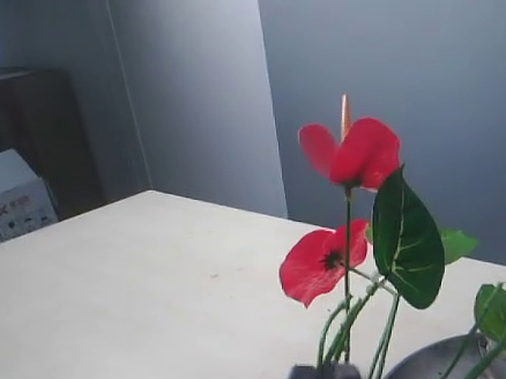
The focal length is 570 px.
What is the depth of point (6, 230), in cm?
157.4
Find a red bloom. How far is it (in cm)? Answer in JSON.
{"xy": [312, 268], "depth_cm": 38.4}
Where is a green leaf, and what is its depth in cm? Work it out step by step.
Pixel: (407, 243)
Endpoints: (376, 193), (436, 297)
Apparent span = √((436 - 376)² + (297 - 193)²) = 120 px
True span ≈ 7.1 cm
Depth = focal length × true span / apparent span = 570 × 7.1 / 120 = 33.7 cm
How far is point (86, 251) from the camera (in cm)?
86.5
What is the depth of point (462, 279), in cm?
67.4
